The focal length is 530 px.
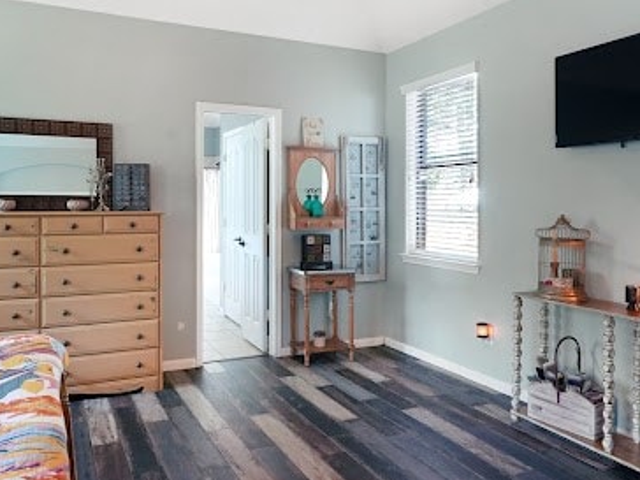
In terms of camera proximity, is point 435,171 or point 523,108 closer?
point 523,108

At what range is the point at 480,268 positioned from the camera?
4189mm

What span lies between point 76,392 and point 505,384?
10.0 ft

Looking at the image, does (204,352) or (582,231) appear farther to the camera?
(204,352)

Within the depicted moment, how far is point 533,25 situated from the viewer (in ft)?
12.0

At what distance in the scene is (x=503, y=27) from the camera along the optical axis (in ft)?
12.7

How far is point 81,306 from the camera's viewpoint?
356 centimetres

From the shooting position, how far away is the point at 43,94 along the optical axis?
3725 mm

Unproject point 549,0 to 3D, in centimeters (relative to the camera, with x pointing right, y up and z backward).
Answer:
(150, 158, -355)

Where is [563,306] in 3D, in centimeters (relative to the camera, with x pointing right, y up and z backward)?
(149, -40, -345)

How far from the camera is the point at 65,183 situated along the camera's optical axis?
3829 mm

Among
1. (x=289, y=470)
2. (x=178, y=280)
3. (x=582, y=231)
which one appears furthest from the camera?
(x=178, y=280)

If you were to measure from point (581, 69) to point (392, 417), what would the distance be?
97.3 inches

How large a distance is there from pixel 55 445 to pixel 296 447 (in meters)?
1.96

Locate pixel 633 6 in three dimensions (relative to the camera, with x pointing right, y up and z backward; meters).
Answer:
(1.76, 1.33, -3.10)

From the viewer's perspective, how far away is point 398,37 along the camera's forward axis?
478cm

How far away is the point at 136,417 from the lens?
3380mm

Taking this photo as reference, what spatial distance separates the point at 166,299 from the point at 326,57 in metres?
2.61

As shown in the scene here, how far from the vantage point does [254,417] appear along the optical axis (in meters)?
3.48

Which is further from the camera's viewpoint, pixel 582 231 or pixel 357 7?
pixel 357 7

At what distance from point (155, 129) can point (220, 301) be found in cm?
294

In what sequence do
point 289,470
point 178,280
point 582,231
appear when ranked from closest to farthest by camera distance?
point 289,470, point 582,231, point 178,280

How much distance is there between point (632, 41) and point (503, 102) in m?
0.98
